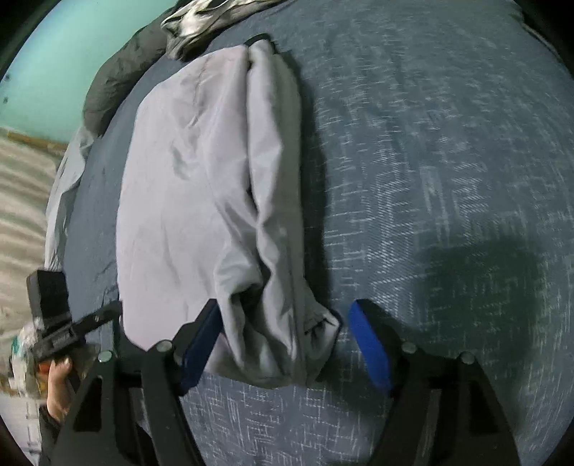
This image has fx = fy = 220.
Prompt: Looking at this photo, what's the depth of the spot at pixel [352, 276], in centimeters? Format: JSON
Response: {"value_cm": 12.3}

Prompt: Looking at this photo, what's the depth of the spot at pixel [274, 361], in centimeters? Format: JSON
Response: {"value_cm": 10.4}

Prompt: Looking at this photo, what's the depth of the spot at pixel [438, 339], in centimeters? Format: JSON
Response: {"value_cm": 9.0}

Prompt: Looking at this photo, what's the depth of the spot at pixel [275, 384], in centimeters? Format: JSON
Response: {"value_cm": 10.5}

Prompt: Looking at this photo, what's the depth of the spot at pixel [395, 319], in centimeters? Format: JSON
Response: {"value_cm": 10.5}

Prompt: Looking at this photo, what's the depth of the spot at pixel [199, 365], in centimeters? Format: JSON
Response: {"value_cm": 7.9}

